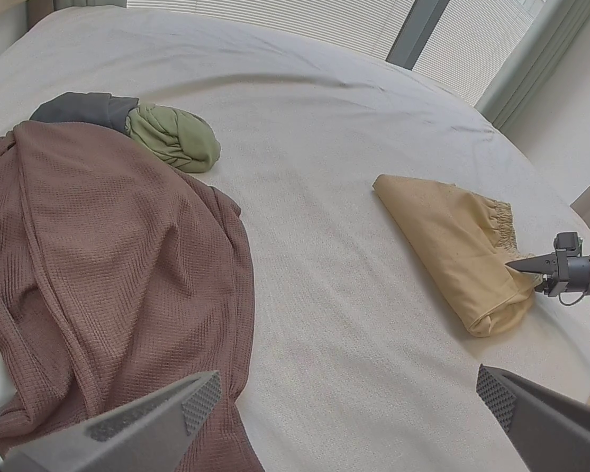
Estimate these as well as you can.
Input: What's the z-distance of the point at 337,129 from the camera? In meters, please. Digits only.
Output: 0.501
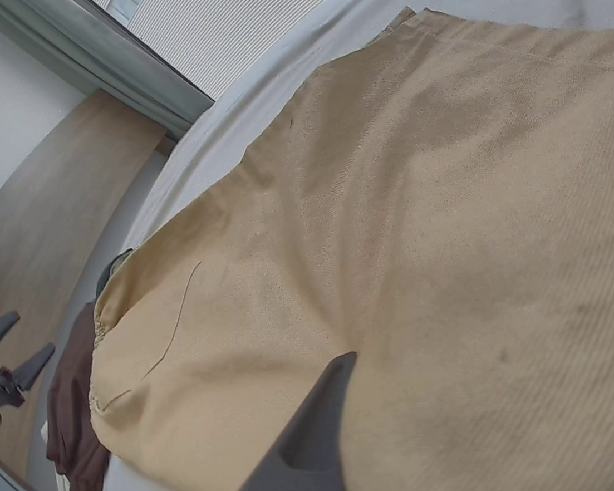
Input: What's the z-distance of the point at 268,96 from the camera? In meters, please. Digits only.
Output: 0.406
